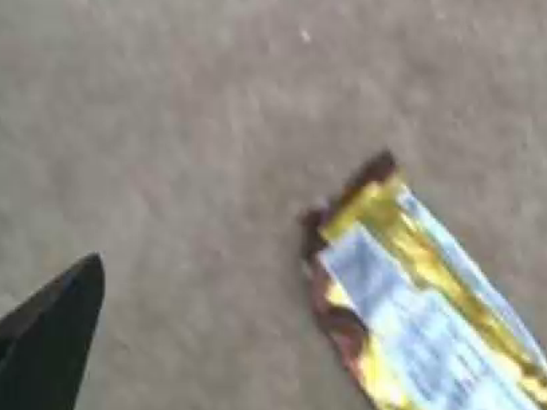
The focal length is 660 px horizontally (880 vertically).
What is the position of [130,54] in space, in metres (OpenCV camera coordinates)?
(-0.074, -0.060, 0.349)

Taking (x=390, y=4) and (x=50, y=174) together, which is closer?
(x=50, y=174)

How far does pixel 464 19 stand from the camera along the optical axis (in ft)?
1.261

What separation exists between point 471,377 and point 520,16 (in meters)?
0.203

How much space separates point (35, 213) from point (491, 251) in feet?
0.677

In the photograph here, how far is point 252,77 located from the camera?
347 mm

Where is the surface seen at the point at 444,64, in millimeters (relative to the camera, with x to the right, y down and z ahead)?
(97, -59, 364)

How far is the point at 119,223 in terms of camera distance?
0.298 meters

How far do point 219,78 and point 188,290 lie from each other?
0.321 ft

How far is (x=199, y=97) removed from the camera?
33.8 centimetres

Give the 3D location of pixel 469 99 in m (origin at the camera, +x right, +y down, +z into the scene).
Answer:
(0.108, -0.043, 0.353)

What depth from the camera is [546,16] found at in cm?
39.2

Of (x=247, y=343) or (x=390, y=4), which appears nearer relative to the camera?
(x=247, y=343)

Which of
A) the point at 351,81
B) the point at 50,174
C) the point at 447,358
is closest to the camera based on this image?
the point at 447,358

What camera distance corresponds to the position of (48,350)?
0.362 feet

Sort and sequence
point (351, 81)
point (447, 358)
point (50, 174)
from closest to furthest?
point (447, 358) < point (50, 174) < point (351, 81)

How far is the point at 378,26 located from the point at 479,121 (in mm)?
73

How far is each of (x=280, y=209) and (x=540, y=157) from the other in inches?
5.55

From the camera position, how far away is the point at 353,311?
0.279m

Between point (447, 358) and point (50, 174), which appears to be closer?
point (447, 358)

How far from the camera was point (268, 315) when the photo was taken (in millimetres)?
282

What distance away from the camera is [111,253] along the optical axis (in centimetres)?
29.0

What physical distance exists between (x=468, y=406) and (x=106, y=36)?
228 millimetres
